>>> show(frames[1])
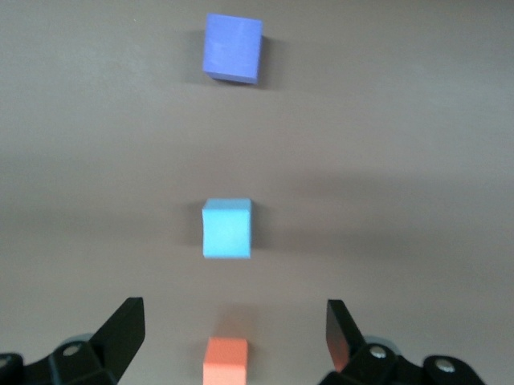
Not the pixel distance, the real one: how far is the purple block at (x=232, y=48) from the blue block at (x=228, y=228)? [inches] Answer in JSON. {"answer_in": 8.1}
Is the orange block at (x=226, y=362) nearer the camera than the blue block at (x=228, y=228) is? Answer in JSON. {"answer": false}
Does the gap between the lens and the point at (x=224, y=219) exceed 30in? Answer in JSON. {"answer": false}
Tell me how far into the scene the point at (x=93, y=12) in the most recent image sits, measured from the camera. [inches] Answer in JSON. {"answer_in": 15.1}
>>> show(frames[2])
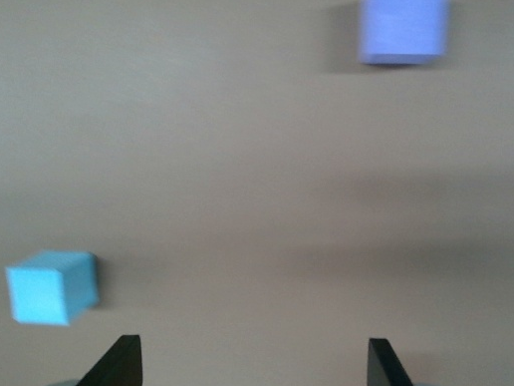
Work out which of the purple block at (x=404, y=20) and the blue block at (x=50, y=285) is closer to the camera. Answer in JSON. {"answer": "purple block"}
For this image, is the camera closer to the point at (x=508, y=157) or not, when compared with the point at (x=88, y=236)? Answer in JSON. {"answer": true}
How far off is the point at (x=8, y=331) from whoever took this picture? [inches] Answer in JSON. {"answer_in": 20.2}
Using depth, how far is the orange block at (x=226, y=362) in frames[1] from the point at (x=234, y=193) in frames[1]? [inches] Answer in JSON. {"answer_in": 9.8}
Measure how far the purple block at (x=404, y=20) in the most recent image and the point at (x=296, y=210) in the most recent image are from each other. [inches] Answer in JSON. {"answer_in": 8.3}
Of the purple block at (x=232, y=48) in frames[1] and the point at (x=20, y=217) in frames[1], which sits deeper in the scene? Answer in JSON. {"answer": "point at (x=20, y=217) in frames[1]"}
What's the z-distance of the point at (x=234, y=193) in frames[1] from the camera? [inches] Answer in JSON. {"answer_in": 17.3}
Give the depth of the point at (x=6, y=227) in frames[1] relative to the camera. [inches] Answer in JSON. {"answer_in": 17.7}
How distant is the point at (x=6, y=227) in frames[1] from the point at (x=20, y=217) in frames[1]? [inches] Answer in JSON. {"answer_in": 1.1}
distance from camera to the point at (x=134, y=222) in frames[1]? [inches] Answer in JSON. {"answer_in": 17.7}
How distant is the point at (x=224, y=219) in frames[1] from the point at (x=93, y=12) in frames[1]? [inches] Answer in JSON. {"answer_in": 12.1}
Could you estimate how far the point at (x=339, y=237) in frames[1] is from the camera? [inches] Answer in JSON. {"answer_in": 17.9}
